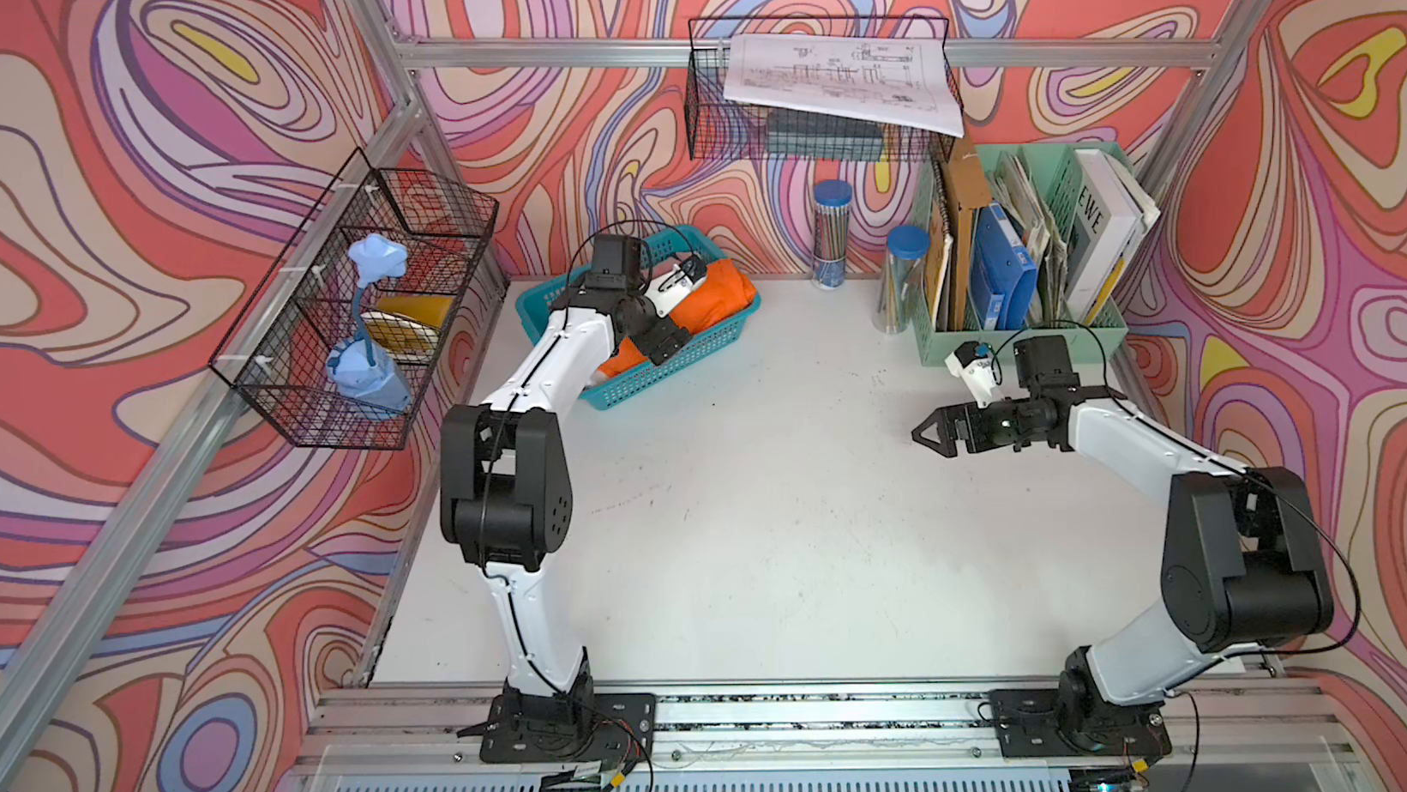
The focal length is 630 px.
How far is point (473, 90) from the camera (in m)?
0.963
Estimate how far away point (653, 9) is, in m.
0.888
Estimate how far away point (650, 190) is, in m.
1.112
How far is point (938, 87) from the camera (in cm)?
84.1
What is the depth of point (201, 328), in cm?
61.6
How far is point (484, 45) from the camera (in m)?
0.912
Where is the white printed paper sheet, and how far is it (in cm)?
(885, 81), 84.6 cm
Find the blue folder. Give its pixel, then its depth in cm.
(1005, 275), 97.2 cm
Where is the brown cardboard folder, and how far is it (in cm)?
(965, 174), 90.3 cm
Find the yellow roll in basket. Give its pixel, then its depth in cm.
(403, 326), 71.5 cm
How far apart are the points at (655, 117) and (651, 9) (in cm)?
16.3
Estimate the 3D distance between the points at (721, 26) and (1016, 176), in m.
0.515
